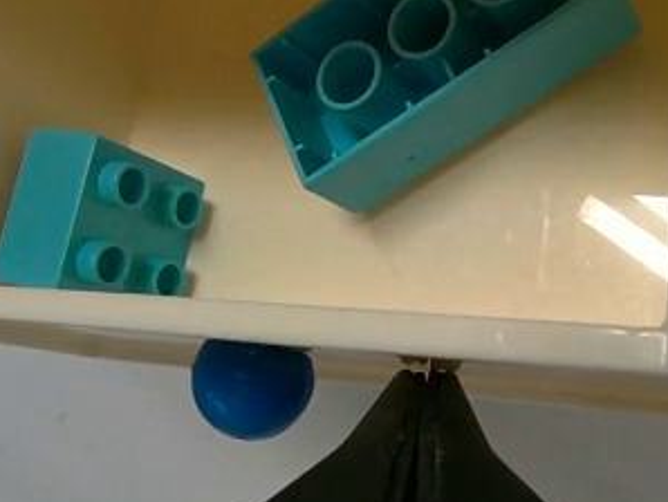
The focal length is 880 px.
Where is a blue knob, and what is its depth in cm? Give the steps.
Pixel: (252, 388)
Endpoints: (193, 389), (312, 389)
Size in pixels = 312 − 193 = 119 px
Physical size ≈ 2.0 cm
Distance from the camera = focal length × physical size / size in pixels = 880 × 2.0 / 119 = 14.8 cm
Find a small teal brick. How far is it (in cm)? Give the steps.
Pixel: (101, 216)
Endpoints: (11, 199), (189, 244)
Size in pixels = √((189 − 11)² + (244 − 199)²) = 184 px
Physical size ≈ 3.7 cm
Distance from the camera = focal length × physical size / size in pixels = 880 × 3.7 / 184 = 17.7 cm
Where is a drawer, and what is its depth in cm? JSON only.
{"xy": [577, 261], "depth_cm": 16.9}
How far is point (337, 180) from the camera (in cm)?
17.4
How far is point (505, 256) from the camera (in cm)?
17.5
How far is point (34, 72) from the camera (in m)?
0.197
